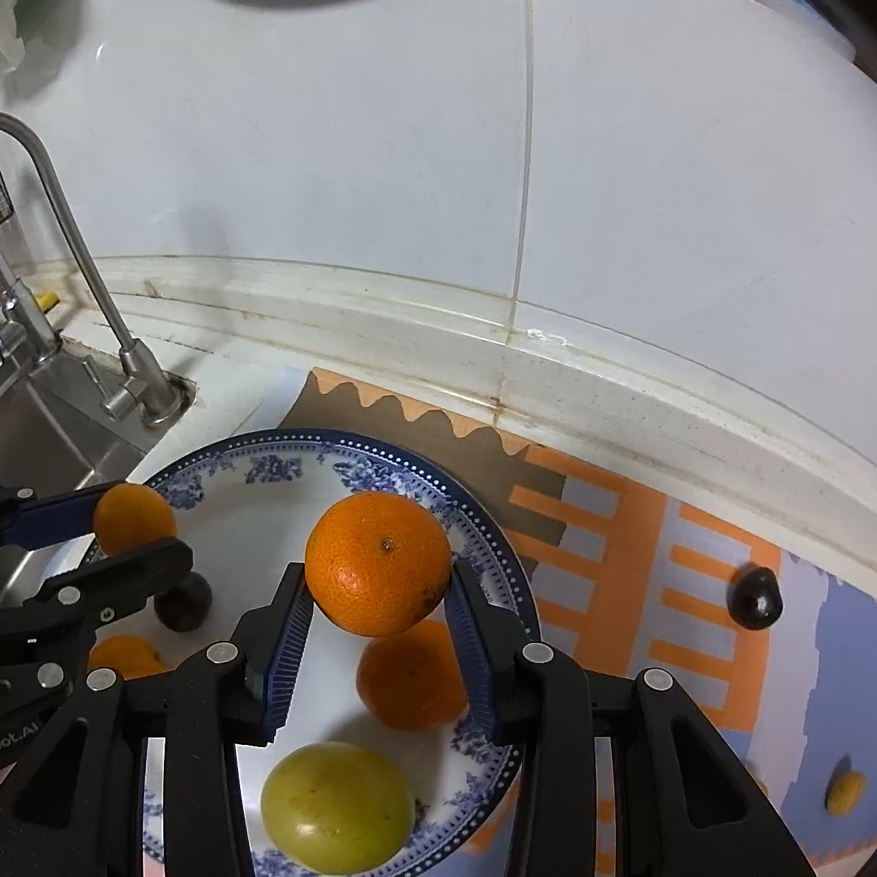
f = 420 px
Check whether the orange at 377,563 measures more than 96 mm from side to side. no
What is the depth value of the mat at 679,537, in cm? Looks like 16.5 cm.
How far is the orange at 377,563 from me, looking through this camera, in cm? Looks like 9.8 cm.
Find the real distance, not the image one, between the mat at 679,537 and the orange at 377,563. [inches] roughly 6.4 in
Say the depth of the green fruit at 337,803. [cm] Looks like 8.6 cm.
